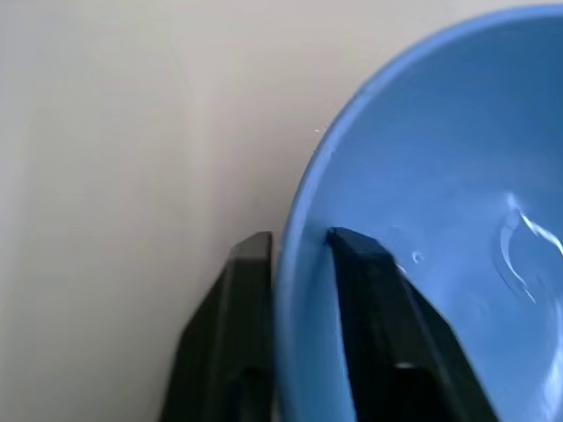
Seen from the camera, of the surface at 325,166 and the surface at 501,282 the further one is the surface at 501,282.
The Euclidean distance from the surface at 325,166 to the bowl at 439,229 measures 58 mm.
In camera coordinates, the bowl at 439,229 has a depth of 116 mm.
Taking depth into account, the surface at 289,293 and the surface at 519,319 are 88 mm apart.
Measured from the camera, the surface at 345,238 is 81 mm away.
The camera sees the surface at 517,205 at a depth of 119 mm.
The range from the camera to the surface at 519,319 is 119 mm.
